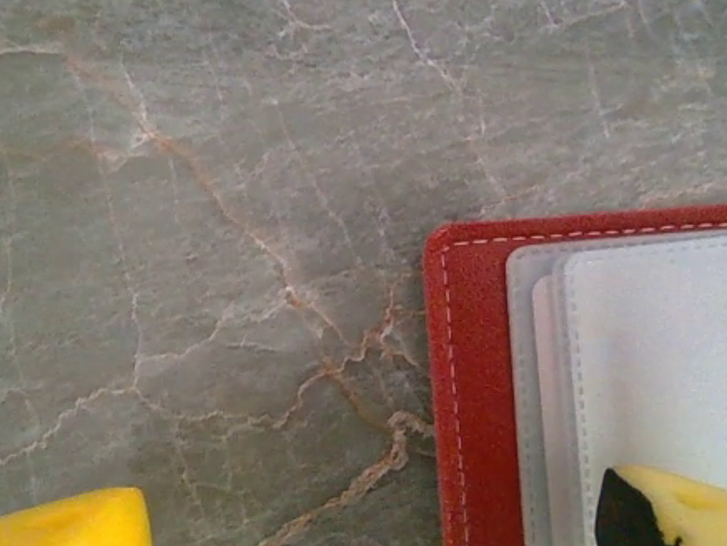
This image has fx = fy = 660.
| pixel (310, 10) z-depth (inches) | 4 |
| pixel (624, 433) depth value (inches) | 4 |
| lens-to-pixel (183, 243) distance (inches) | 4 |
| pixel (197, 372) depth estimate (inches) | 4 |
